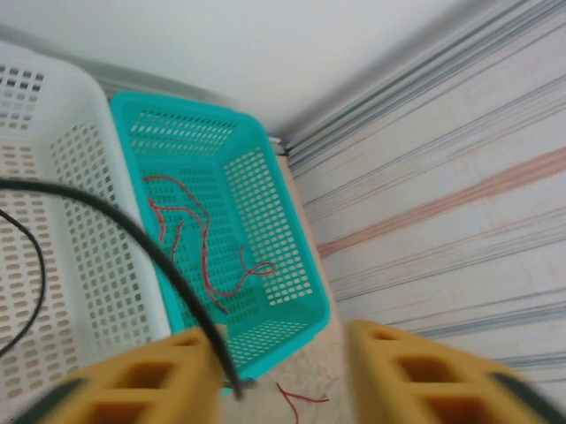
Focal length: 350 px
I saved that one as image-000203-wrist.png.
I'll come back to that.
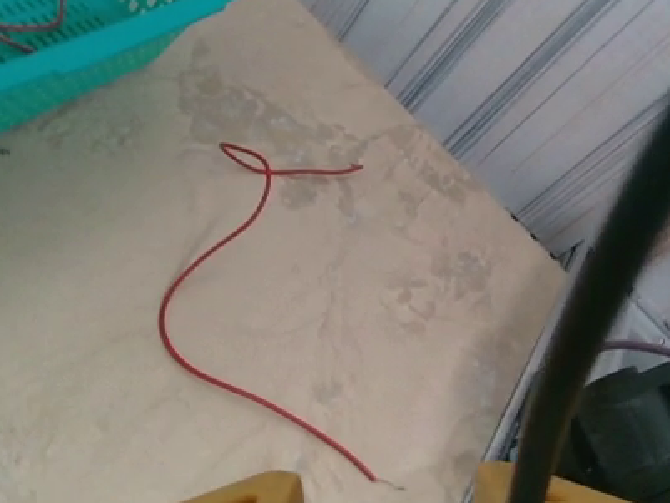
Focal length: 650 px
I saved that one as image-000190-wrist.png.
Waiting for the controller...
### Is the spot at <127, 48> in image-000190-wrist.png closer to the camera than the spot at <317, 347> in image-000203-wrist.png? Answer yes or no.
yes

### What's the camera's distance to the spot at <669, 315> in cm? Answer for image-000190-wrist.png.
70.7 centimetres

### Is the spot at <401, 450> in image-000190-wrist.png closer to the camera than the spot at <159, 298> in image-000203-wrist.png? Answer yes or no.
no

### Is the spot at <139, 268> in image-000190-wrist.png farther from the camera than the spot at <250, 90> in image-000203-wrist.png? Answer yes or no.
no

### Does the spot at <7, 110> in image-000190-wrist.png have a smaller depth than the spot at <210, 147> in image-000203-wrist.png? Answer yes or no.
yes

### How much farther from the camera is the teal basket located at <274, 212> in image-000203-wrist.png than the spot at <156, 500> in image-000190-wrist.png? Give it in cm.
21.2 centimetres

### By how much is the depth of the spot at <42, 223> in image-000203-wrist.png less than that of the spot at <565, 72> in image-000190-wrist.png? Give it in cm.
26.9 centimetres

